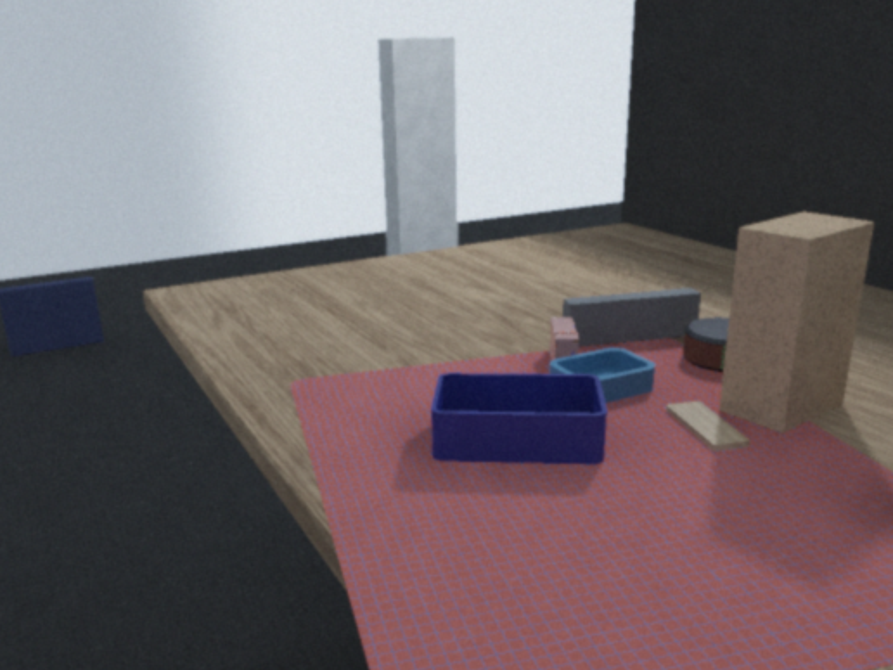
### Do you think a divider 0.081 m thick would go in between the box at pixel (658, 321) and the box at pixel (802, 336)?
yes

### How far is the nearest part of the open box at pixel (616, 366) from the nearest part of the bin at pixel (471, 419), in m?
0.029

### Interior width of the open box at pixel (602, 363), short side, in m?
0.054

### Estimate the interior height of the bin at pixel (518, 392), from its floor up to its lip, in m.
0.039

